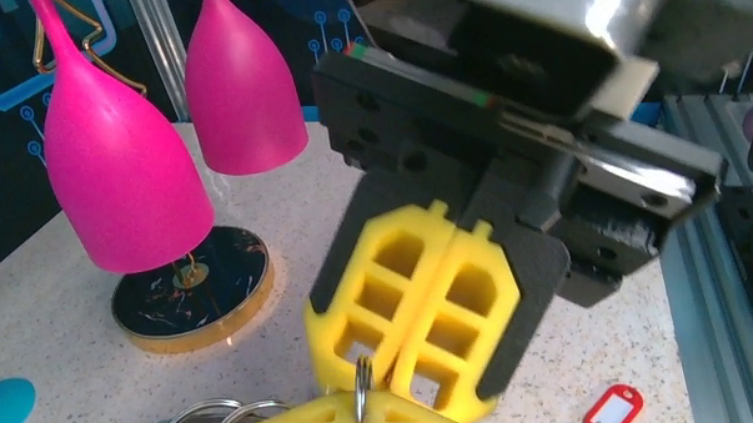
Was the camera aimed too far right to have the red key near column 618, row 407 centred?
No
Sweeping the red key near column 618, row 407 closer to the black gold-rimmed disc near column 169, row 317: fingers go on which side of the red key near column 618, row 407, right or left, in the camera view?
Right
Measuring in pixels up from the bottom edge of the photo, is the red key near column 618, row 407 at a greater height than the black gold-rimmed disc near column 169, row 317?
No
